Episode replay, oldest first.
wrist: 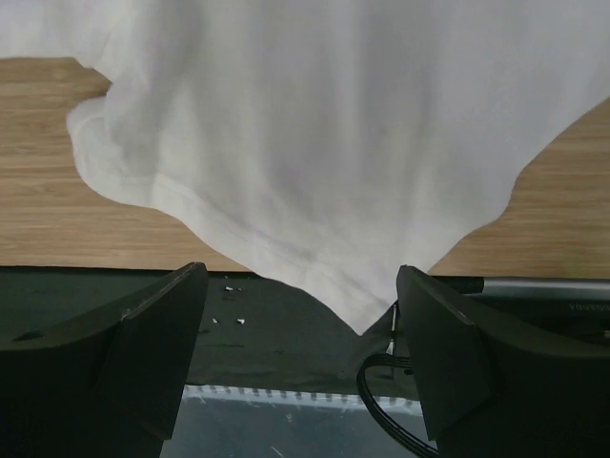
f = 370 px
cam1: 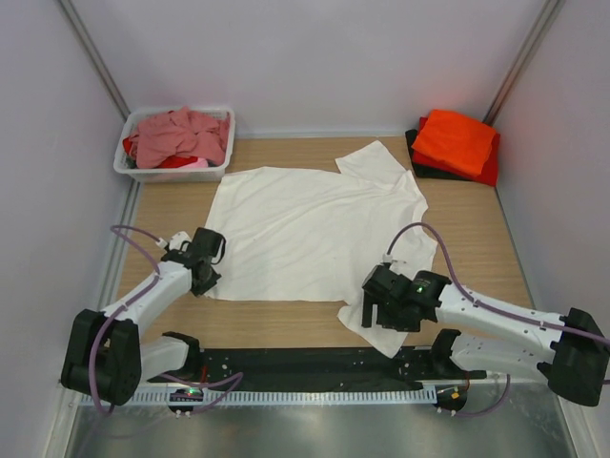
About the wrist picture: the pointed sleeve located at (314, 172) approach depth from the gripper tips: 4.1 cm
